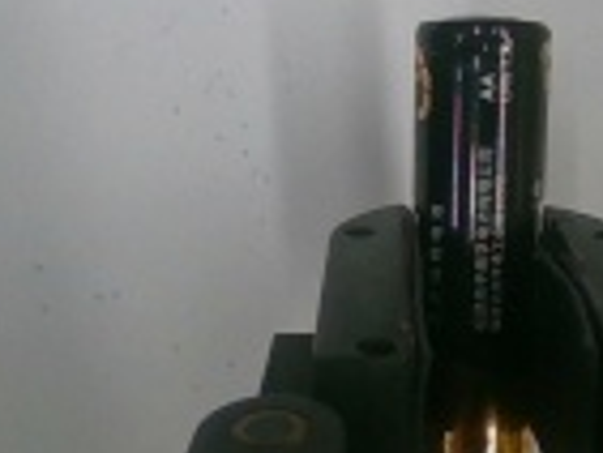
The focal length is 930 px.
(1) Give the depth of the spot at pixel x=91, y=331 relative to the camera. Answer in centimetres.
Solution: It's 13.9 centimetres away.
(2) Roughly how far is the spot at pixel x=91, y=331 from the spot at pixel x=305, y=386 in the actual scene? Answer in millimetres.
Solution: Somewhere around 66 millimetres.
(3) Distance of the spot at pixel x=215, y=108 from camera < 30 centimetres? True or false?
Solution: True
